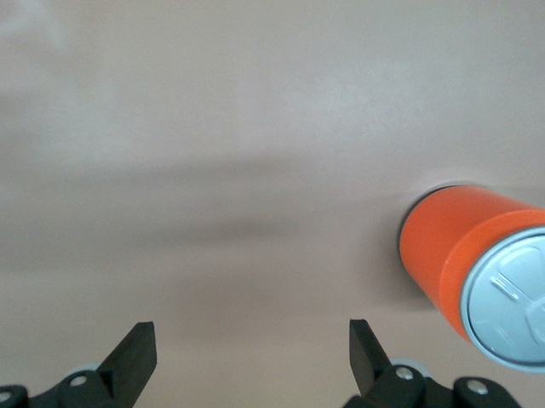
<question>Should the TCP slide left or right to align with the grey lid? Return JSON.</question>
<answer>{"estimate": "right"}</answer>
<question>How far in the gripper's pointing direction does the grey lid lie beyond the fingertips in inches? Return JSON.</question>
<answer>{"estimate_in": 6.5}</answer>
